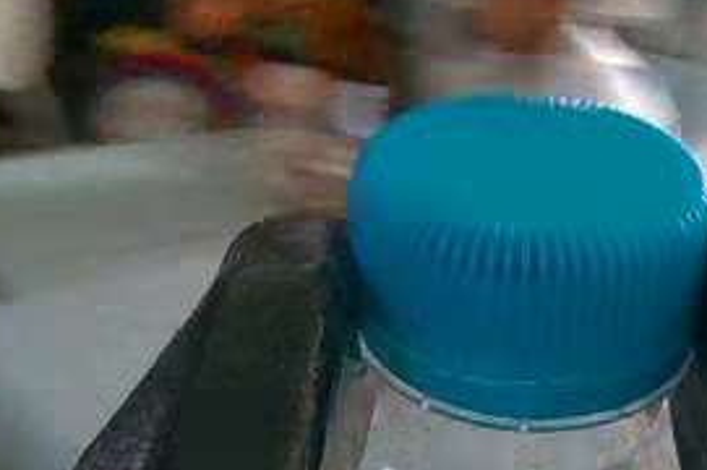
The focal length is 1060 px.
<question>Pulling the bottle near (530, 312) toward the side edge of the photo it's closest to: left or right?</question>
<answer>right</answer>
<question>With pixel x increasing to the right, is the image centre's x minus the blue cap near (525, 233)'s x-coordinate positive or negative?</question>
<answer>negative</answer>
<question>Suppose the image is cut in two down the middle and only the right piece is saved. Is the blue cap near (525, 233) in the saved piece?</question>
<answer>yes</answer>
